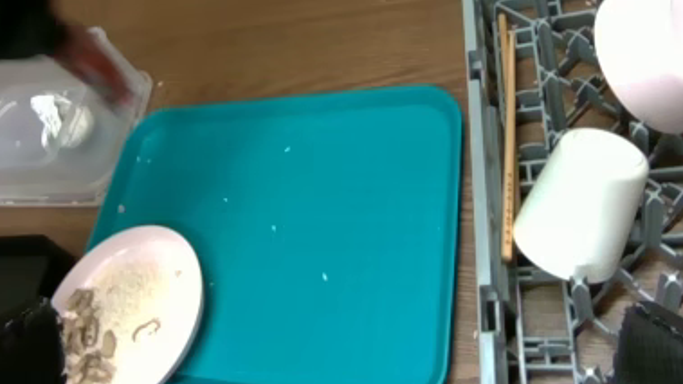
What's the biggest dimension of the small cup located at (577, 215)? Roughly 0.101 m.
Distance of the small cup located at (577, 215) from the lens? It's 0.377 m away.
